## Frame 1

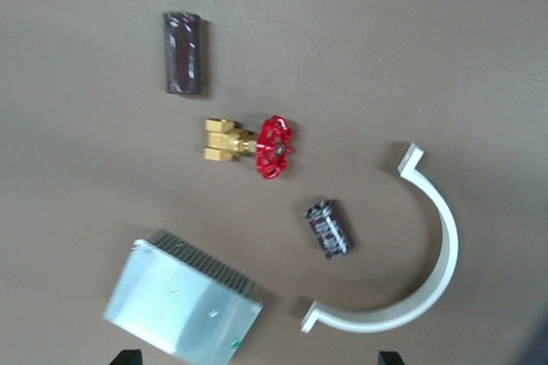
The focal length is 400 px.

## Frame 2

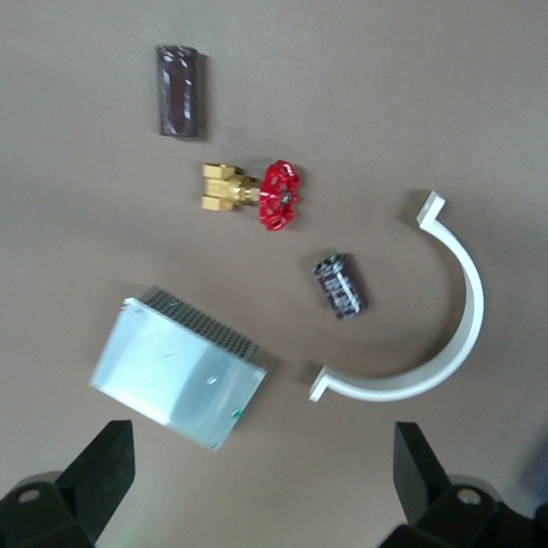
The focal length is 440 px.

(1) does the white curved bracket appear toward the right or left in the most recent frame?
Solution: Right
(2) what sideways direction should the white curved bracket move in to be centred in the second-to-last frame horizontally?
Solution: Left
